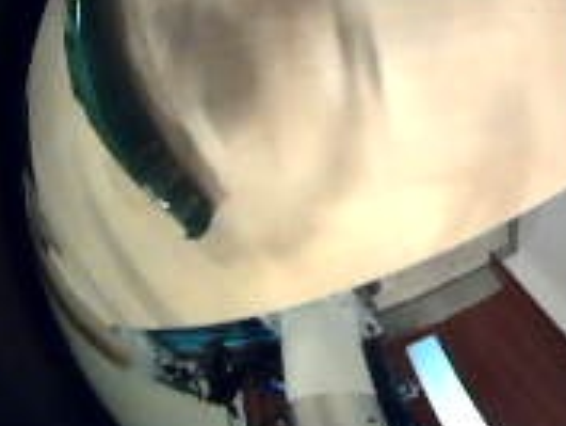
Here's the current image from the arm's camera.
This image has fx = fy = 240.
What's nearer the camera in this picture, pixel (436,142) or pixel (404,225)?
pixel (436,142)
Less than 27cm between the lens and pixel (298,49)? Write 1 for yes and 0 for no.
1
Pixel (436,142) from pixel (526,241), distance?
138.3cm
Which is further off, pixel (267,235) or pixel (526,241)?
pixel (526,241)
